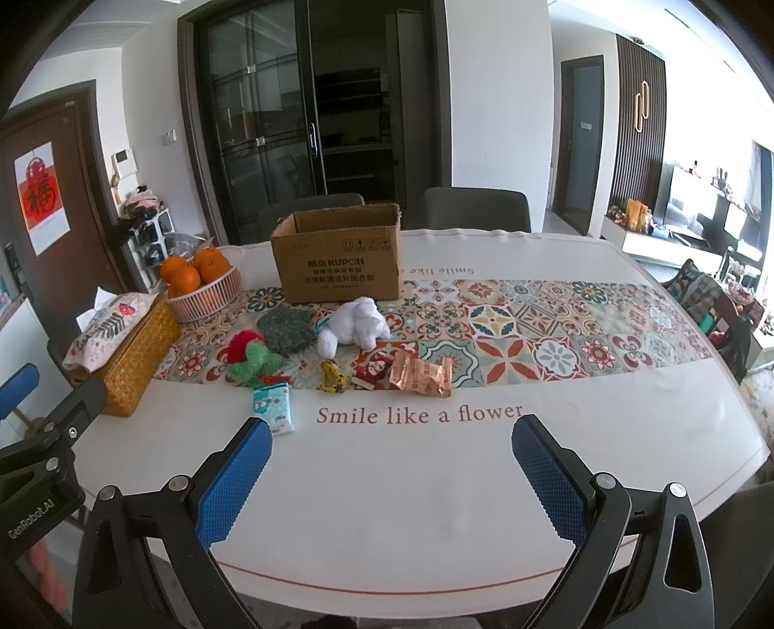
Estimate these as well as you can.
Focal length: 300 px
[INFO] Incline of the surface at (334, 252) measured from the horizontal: 90°
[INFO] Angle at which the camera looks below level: 37°
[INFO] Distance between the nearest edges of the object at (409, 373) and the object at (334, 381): 0.061 metres
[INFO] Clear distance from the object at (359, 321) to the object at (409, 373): 0.046 metres
